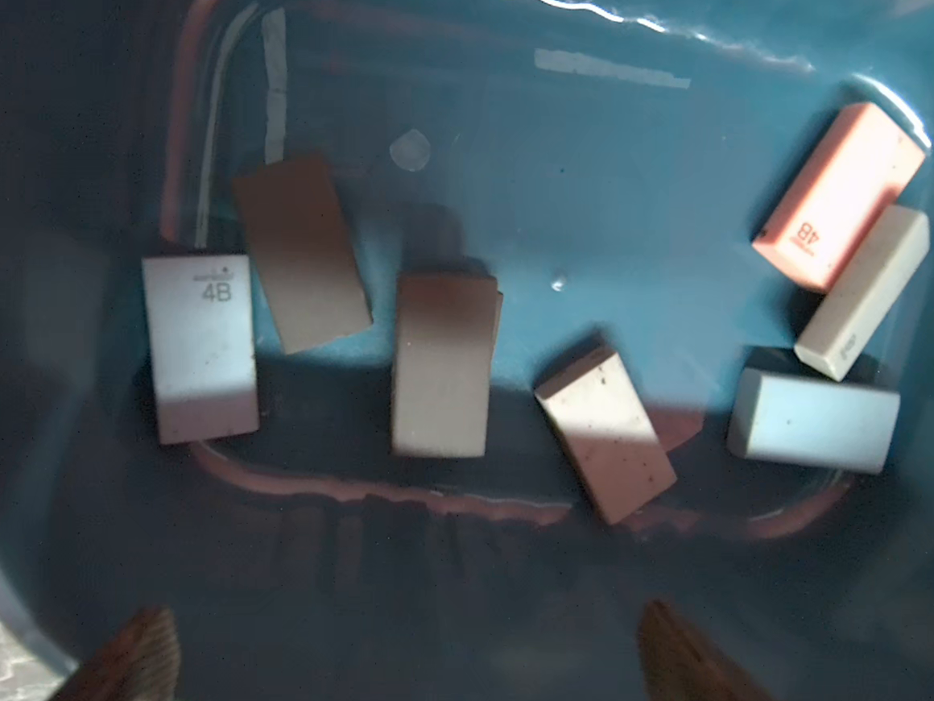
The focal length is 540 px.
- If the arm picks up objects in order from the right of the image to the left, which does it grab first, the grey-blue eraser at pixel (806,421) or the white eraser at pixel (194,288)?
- the grey-blue eraser
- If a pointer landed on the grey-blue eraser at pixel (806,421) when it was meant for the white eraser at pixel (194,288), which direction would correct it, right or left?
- left
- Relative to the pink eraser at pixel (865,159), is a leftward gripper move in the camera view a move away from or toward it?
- away from
